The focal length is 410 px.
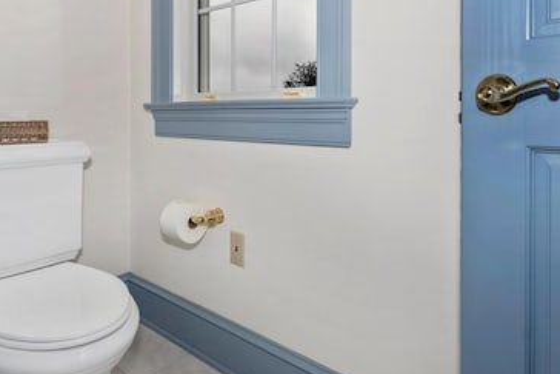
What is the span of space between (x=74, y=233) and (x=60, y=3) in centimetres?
91

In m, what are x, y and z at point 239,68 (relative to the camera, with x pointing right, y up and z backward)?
(-0.16, 0.48, -1.61)

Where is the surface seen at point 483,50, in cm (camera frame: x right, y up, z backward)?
(38, 26, -73)

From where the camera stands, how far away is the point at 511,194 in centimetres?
73

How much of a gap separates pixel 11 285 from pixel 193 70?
1.01m

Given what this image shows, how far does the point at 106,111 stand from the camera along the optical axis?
1.81 metres

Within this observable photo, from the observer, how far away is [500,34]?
71cm

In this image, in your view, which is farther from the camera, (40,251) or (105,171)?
(105,171)

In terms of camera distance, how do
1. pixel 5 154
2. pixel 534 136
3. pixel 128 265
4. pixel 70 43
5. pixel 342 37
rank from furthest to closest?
pixel 128 265 → pixel 70 43 → pixel 5 154 → pixel 342 37 → pixel 534 136

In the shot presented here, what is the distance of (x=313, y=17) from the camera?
1.34 metres

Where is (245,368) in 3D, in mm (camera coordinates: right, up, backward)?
(-118, -623, -1524)

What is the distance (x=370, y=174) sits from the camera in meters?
1.11

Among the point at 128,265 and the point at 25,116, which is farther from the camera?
the point at 128,265

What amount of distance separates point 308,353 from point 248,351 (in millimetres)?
265

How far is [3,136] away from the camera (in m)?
1.41

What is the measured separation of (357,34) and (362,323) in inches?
31.5

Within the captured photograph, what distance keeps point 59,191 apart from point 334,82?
106 cm

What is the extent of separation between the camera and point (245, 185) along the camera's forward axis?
4.74ft

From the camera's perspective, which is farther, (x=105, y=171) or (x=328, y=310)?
(x=105, y=171)

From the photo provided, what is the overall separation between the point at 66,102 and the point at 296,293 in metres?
1.20

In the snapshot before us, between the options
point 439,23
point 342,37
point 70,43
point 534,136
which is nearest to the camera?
point 534,136

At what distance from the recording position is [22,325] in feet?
3.54

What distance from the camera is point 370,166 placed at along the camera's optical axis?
111 centimetres
